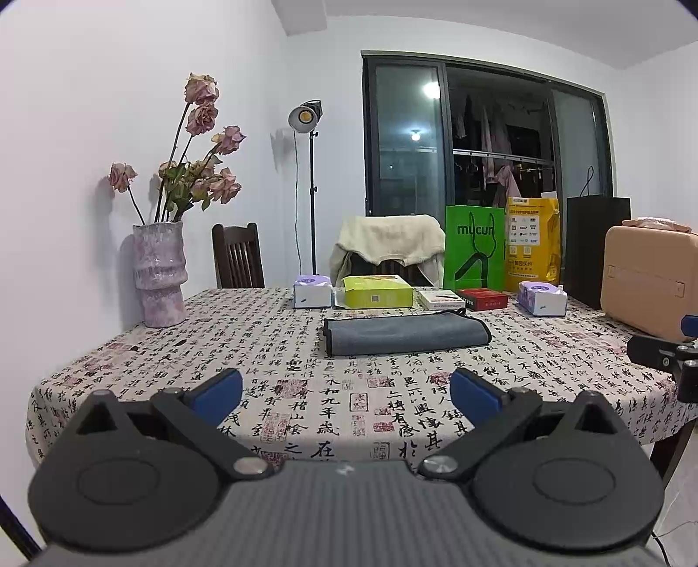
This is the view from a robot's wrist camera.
less depth (the spot at (417, 97) vs the spot at (93, 246)): spot at (93, 246)
closest between the spot at (537, 111) and the spot at (309, 434): spot at (309, 434)
direct distance the spot at (425, 122)–the calligraphy cloth at (306, 393) (mm): 2339
